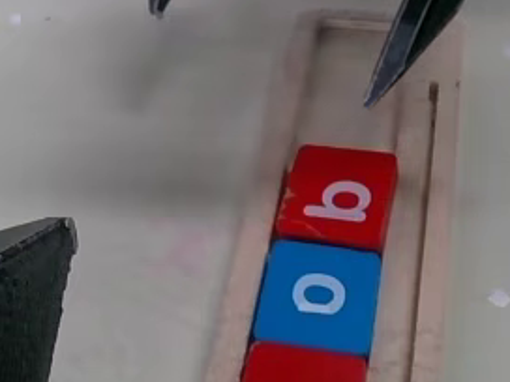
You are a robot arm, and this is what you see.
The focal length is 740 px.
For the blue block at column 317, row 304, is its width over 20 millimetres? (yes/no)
yes
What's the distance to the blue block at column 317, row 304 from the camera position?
19.6 centimetres
